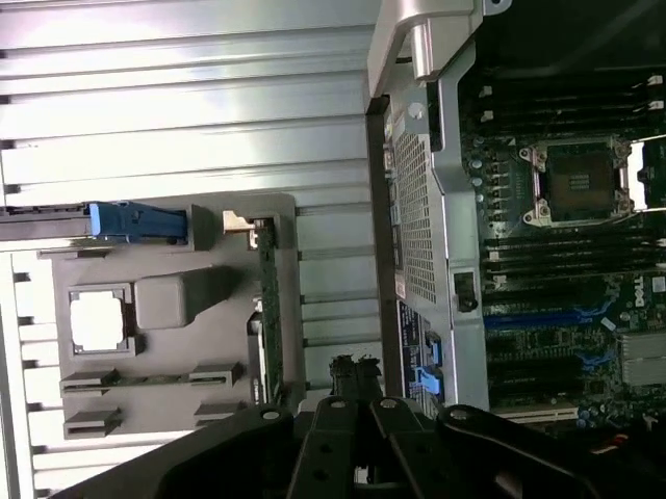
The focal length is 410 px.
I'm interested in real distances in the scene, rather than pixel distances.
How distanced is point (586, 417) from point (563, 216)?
0.18 m

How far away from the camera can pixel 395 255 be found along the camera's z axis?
347 mm

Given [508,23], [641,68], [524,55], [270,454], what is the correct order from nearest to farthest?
1. [270,454]
2. [508,23]
3. [524,55]
4. [641,68]

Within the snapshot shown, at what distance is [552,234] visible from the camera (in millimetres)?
351

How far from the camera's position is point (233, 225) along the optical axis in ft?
0.80

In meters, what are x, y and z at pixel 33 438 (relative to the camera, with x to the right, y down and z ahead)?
(-0.275, 0.170, 0.374)

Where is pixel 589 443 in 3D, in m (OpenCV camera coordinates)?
(0.220, 0.162, 0.346)

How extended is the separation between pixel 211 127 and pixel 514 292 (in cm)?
30.3

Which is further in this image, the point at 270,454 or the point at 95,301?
the point at 95,301

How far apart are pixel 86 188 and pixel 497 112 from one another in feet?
1.21

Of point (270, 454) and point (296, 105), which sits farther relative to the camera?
point (296, 105)

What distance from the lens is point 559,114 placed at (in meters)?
0.35

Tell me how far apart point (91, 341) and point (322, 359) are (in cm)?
20.0

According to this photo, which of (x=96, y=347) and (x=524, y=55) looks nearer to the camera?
(x=524, y=55)

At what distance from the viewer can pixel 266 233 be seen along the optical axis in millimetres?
306

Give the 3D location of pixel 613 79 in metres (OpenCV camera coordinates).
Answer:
(0.241, -0.150, 0.347)

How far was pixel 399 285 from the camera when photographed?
0.34 m

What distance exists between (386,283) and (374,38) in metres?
0.19

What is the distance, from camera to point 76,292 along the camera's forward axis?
349 mm

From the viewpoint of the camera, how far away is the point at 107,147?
367 mm

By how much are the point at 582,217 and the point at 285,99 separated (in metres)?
0.28

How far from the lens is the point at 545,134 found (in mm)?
349

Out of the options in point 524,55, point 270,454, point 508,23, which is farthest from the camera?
point 524,55
